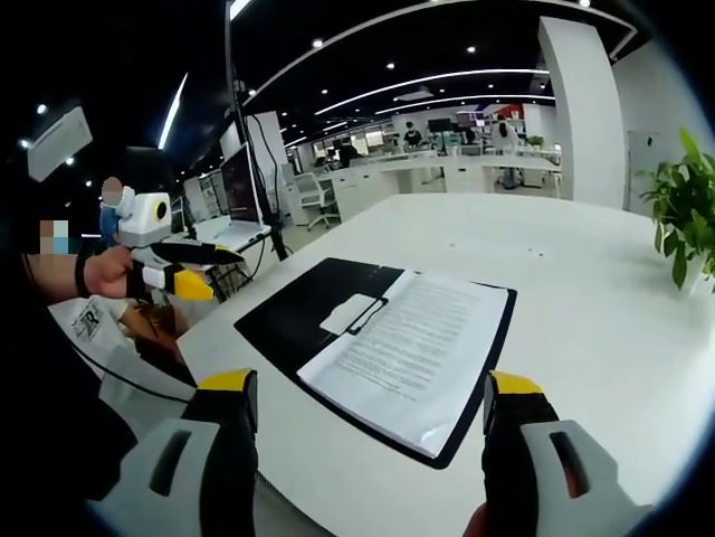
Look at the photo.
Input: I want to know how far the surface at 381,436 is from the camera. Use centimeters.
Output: It's 21.3 cm away.
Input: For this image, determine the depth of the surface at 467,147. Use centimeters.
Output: About 331.1 cm.
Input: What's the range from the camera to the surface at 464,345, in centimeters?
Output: It's 29.2 cm away.
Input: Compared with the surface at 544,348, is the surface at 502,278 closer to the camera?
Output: No
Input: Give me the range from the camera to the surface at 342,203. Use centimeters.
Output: I'd estimate 300.0 cm.
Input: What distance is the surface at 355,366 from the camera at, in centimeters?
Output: Depth: 30.2 cm.
